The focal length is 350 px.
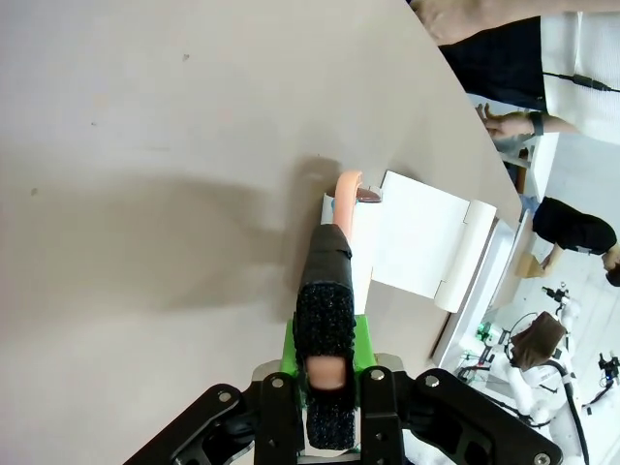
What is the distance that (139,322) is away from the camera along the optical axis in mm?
185

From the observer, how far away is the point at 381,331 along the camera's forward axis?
0.447 metres

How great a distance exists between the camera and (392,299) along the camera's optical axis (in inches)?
17.09

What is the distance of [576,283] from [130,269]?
4.058 meters

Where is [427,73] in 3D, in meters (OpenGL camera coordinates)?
(0.110, 0.177, -0.306)

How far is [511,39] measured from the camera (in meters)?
0.431

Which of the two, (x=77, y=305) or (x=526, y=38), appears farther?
(x=526, y=38)

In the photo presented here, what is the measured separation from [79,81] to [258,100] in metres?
0.102

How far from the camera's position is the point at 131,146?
146 mm

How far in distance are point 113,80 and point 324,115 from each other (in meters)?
0.143

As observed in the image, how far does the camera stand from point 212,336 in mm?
233

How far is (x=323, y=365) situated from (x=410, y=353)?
52.2 cm

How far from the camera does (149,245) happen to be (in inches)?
6.84

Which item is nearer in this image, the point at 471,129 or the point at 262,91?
the point at 262,91

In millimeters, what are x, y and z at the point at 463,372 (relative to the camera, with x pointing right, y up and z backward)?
(983, -817, -2114)

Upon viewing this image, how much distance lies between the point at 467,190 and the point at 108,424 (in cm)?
53.1

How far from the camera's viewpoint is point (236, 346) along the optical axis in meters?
0.254

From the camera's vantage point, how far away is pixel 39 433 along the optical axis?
5.76 inches

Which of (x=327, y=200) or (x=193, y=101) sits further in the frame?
(x=327, y=200)

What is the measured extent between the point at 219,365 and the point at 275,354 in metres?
0.060

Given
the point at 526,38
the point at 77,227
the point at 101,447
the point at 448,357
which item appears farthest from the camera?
the point at 448,357

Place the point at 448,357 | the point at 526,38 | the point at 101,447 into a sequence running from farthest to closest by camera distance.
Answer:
the point at 448,357
the point at 526,38
the point at 101,447

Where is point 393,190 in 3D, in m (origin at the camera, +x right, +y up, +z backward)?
(0.071, 0.056, -0.316)
